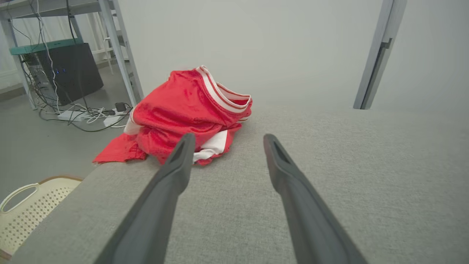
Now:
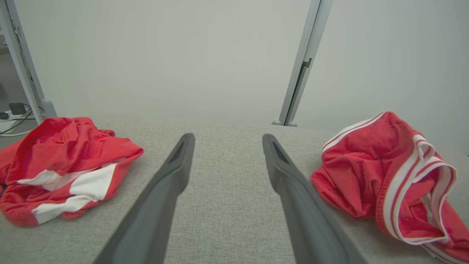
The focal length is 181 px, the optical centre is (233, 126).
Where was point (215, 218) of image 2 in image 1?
[310, 174]
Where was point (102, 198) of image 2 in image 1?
[222, 151]
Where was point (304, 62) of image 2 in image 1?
[383, 43]
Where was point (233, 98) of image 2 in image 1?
[302, 86]
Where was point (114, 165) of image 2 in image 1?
[226, 131]
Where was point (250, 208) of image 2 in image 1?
[341, 169]
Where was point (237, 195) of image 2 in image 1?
[327, 159]
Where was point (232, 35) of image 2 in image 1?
[302, 24]
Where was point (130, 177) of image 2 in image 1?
[234, 143]
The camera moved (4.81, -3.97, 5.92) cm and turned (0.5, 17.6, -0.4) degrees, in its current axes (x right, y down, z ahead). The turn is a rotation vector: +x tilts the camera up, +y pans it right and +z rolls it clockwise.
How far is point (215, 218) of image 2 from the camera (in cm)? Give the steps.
In image 1: (310, 174)
Lens distortion: small
With the camera's turn undone = (310, 174) rotated by (-0.5, -17.6, 0.4) degrees = (250, 172)
Shift in y = 172 - 218 = -46 px
Pixels from centre = 172 - 126 = 46 px
Depth = (focal length × move down - pixels from centre × move ahead) / shift = (181 × (-3.97) - 46 × 5.92) / (-46) = (-718.57 - 272.32) / (-46) = -990.89 / (-46) = 21.5 cm
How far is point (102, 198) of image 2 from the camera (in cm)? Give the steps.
In image 1: (222, 151)
Lens distortion: small
With the camera's turn undone = (222, 151) rotated by (-0.5, -17.6, 0.4) degrees = (163, 154)
Shift in x = 163 - 102 = 61 px
Pixels from centre = 163 - 233 = -70 px
Depth = (focal length × move right - pixels from centre × move ahead) / shift = (181 × 4.81 - (-70) × 5.92) / 61 = (870.61 - (-414.4)) / 61 = 1285.01 / 61 = 21.1 cm
